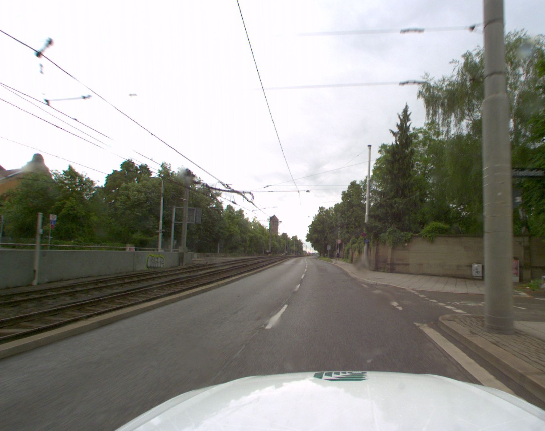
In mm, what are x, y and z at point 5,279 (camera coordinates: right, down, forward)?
(-9676, 2480, 14170)

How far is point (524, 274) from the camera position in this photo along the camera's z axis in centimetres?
1741

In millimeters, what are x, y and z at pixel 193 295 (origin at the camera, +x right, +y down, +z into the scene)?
(-2595, 2734, 11702)

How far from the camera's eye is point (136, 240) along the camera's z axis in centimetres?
5432

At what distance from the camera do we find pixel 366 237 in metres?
26.9

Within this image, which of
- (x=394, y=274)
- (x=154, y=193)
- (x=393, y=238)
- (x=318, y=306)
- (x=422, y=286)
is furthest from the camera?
(x=154, y=193)

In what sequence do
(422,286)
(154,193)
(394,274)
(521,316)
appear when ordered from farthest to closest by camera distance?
(154,193) > (394,274) > (422,286) > (521,316)

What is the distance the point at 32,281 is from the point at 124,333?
10569mm

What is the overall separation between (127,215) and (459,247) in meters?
42.7

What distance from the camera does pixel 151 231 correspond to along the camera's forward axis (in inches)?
1978

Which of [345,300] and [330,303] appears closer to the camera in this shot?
[330,303]

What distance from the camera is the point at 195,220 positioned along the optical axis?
5122cm

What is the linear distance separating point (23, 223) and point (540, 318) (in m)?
55.0

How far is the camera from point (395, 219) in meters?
23.5

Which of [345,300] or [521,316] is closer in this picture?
[521,316]

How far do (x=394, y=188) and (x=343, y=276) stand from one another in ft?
32.5

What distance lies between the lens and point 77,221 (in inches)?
1839

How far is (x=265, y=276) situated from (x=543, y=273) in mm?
17127

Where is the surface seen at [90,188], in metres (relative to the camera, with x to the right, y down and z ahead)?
(-22.54, -3.08, 47.94)

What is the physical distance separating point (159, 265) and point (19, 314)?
16139 millimetres

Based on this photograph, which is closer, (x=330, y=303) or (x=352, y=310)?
(x=352, y=310)

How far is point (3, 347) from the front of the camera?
222 inches

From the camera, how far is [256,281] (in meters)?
16.6
